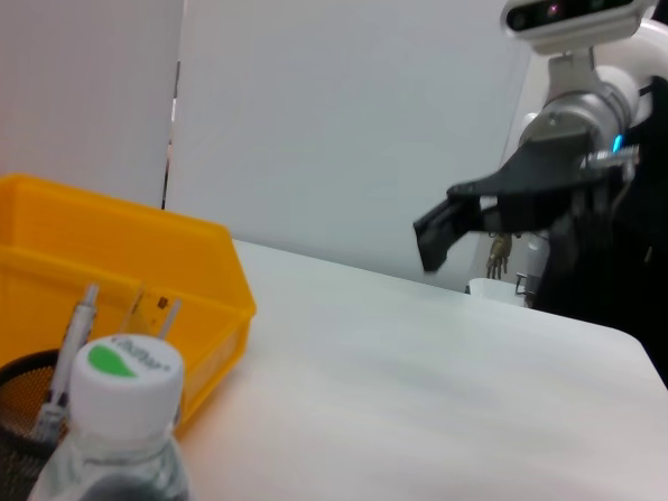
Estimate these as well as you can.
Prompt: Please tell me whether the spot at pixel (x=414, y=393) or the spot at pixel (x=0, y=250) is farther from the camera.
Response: The spot at pixel (x=414, y=393)

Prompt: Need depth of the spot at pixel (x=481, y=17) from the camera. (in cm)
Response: Approximately 76.1 centimetres

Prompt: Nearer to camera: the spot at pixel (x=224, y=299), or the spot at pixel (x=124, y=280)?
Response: The spot at pixel (x=124, y=280)

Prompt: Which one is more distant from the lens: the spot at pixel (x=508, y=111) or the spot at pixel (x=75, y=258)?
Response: The spot at pixel (x=508, y=111)

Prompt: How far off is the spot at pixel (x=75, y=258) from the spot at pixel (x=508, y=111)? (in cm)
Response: Approximately 50.0 centimetres

